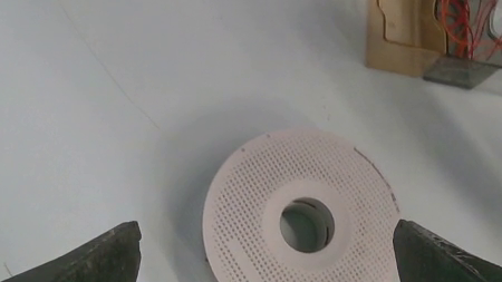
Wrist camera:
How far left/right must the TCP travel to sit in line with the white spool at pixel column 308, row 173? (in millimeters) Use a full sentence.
The arm's lateral step to align the jaws with the white spool at pixel column 308, row 173 is 39 millimeters right.
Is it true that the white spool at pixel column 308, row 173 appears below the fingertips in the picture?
No.
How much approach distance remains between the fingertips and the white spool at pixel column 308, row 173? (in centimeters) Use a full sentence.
Looking down the gripper's axis, the fingertips are behind the white spool at pixel column 308, row 173 by 19.9 centimeters.
